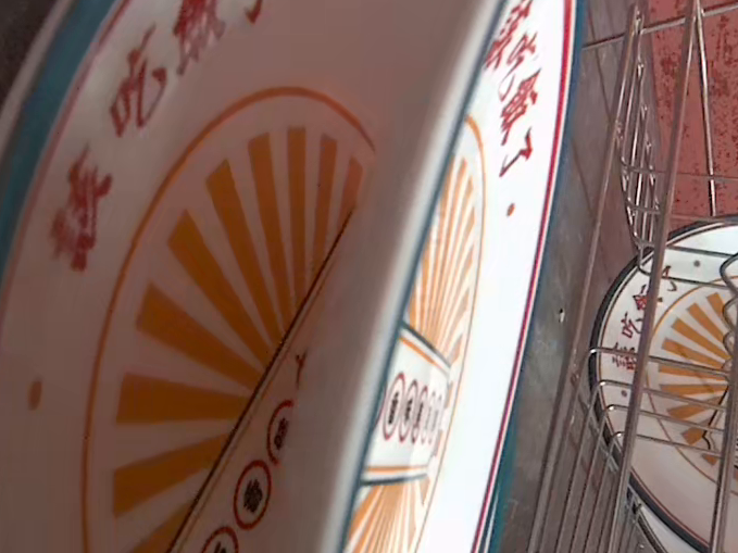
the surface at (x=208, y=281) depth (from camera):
4.6 inches
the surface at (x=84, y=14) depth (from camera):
3.0 inches
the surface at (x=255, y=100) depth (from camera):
4.8 inches
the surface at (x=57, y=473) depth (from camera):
3.6 inches
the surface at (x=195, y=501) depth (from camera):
4.7 inches
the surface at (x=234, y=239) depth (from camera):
4.8 inches
